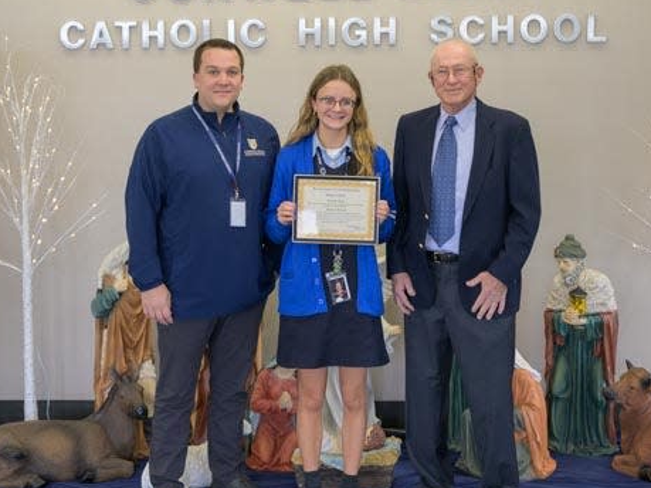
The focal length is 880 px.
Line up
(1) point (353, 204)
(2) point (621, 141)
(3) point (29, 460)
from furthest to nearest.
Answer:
(2) point (621, 141) > (3) point (29, 460) > (1) point (353, 204)

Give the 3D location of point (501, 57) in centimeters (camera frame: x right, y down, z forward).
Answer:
(90, -96, 450)

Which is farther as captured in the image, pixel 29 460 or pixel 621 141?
pixel 621 141

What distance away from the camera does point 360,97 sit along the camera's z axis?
3.24 m

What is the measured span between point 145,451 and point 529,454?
179cm

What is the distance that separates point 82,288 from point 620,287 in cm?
286

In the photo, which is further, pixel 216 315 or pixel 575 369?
pixel 575 369

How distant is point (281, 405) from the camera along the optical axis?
4.06 metres

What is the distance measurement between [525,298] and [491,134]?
65.5 inches

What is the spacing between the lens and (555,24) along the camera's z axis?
14.6 ft

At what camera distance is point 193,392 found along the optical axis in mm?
3428

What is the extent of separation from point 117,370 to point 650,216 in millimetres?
2806

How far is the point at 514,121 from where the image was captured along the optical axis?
3.21 metres

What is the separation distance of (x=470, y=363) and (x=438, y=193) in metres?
0.65

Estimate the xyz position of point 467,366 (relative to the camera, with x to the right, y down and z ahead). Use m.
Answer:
(0.53, 0.46, 3.31)

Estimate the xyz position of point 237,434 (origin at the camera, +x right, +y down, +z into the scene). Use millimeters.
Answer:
(-356, 773, 3585)

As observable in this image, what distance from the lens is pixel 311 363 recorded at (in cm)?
327

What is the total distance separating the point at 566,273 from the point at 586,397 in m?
0.60

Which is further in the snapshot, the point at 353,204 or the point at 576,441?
the point at 576,441

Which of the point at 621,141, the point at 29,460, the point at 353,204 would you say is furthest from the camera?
the point at 621,141

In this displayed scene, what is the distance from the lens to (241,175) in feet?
10.8

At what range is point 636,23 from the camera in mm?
4466

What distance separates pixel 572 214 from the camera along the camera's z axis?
15.1ft
